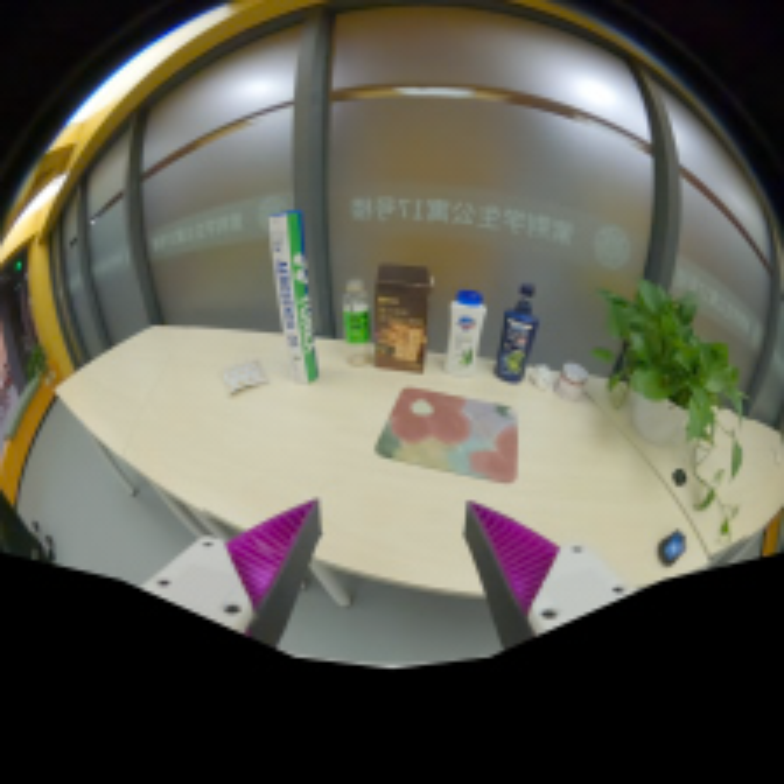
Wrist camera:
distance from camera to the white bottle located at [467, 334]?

26.1 in

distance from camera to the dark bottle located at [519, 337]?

25.0 in

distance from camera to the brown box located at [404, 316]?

25.7 in

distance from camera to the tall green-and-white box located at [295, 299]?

22.3 in

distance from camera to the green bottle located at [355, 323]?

27.2 in

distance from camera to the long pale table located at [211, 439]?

21.7 in

